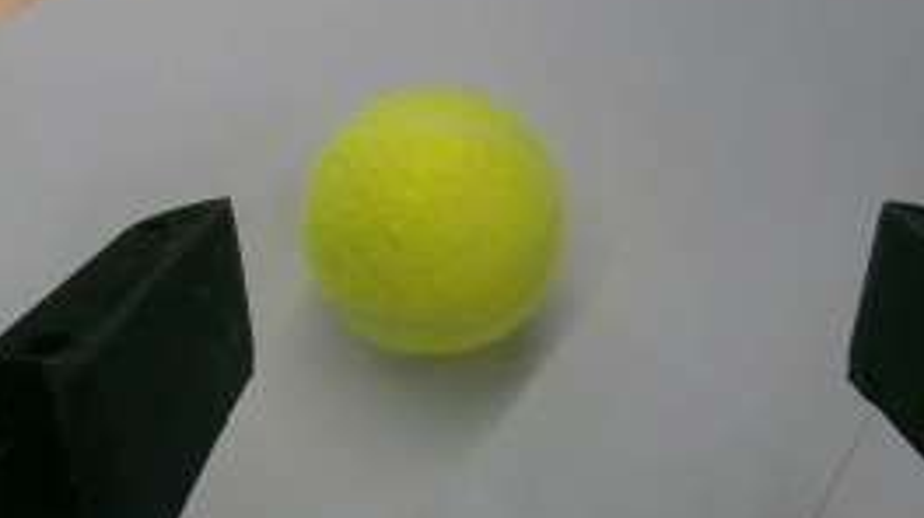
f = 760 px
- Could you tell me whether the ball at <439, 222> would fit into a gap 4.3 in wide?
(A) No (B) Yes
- B
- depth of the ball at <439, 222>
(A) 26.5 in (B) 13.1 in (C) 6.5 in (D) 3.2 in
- C
